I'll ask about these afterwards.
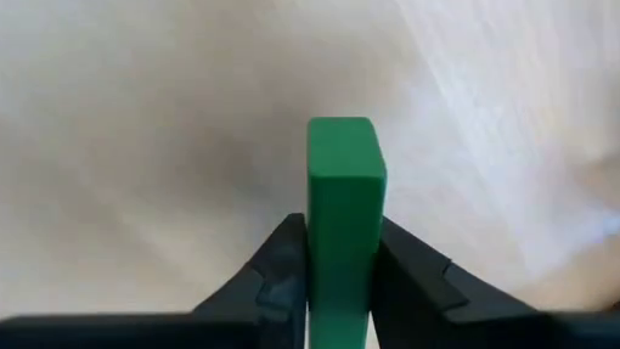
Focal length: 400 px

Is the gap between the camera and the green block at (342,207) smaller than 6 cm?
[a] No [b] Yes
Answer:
a
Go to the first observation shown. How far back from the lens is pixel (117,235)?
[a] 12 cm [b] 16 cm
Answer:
a
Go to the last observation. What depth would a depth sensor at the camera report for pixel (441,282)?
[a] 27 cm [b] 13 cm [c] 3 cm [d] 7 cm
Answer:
d
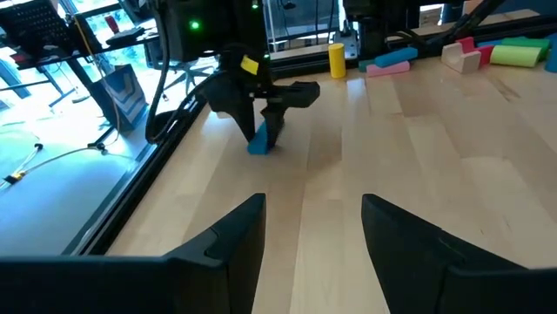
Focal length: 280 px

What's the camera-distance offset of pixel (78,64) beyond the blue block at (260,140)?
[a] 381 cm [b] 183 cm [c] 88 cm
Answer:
b
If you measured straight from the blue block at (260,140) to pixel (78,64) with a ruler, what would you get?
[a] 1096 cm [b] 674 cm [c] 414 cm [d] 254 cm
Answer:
d
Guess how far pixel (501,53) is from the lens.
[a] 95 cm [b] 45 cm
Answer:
b
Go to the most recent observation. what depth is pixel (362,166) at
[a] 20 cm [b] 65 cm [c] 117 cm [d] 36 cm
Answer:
d
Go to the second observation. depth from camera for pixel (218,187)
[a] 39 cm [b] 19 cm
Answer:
a
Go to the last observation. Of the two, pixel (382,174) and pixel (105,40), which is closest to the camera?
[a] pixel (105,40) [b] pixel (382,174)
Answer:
b
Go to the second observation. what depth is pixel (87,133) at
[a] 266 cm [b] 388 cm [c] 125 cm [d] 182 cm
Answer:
a
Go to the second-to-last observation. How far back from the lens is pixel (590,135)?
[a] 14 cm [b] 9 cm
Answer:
a
